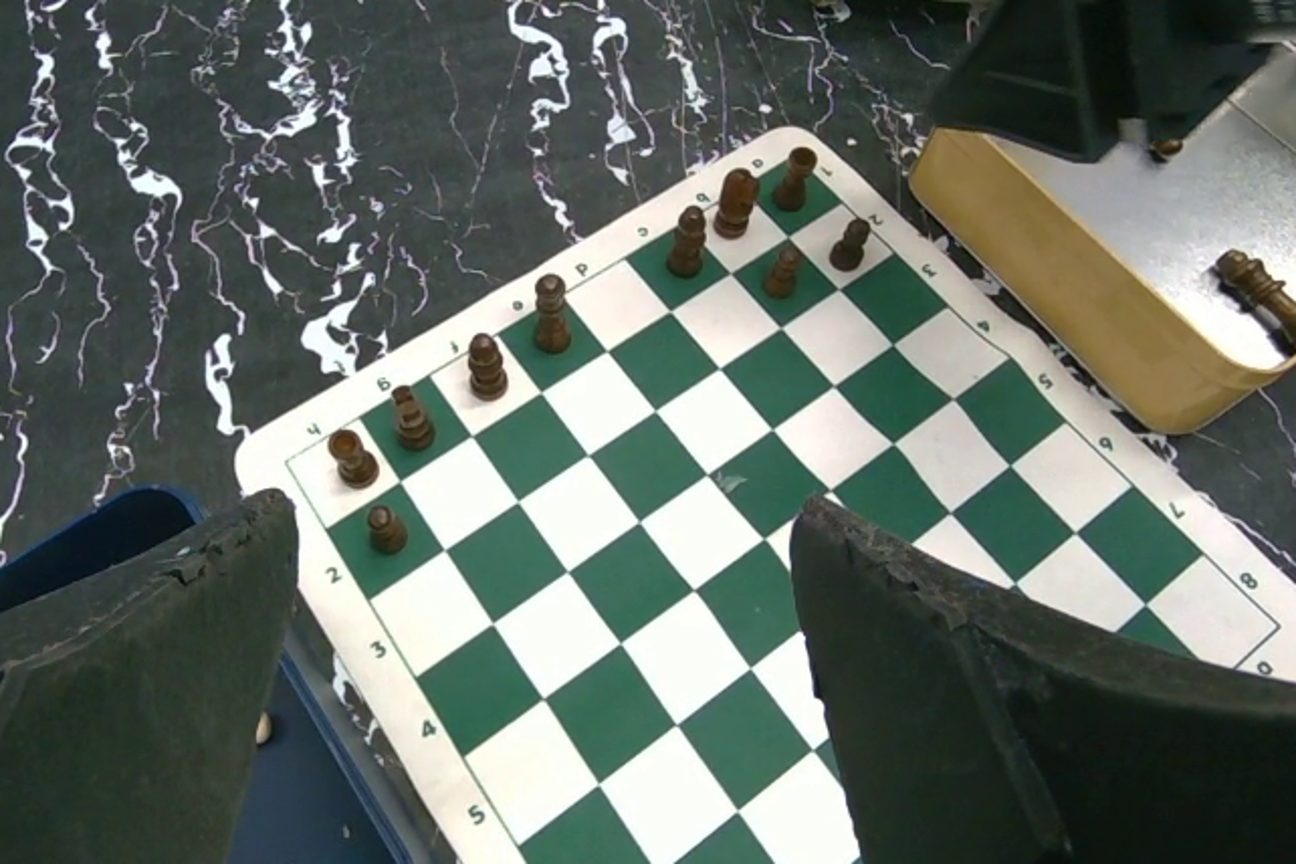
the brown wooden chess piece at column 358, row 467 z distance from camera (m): 0.367
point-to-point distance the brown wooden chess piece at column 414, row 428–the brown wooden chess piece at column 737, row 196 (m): 0.183
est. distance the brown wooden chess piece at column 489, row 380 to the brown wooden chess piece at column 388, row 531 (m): 0.079
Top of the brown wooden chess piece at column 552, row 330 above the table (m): 0.045
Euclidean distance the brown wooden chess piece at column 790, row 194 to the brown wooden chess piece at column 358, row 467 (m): 0.245
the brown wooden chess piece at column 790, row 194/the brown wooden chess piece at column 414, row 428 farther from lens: brown wooden chess piece at column 790, row 194
